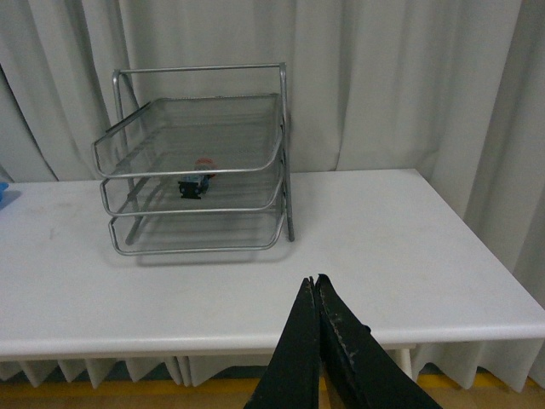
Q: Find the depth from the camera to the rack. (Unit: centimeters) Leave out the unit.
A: 49.2
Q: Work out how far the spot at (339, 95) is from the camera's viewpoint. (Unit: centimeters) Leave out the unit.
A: 68.9
